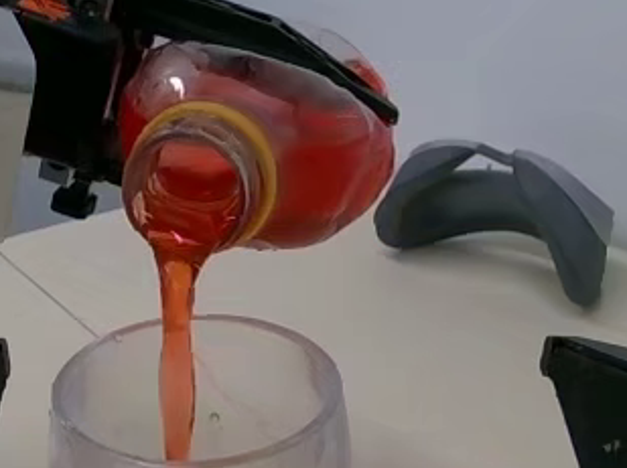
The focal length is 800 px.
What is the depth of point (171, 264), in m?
0.173
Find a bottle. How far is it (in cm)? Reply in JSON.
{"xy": [250, 150], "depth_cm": 17.6}
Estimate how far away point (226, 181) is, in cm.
17.3
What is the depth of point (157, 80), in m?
0.187
